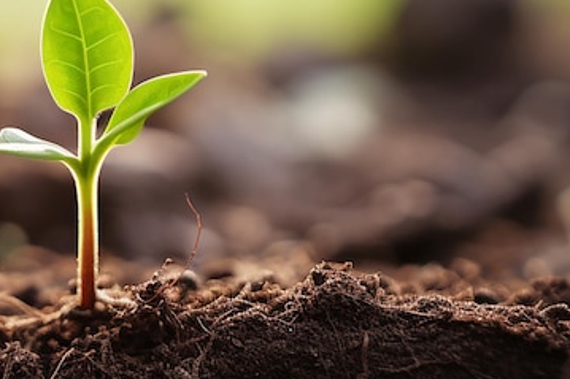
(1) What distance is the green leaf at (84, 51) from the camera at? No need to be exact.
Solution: The green leaf at (84, 51) sits about 27 cm away.
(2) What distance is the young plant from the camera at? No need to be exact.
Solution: The young plant sits about 27 cm away.
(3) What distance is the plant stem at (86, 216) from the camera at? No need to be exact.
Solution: The plant stem at (86, 216) sits about 27 cm away.
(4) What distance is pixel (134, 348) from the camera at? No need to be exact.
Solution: Pixel (134, 348) sits about 27 cm away.
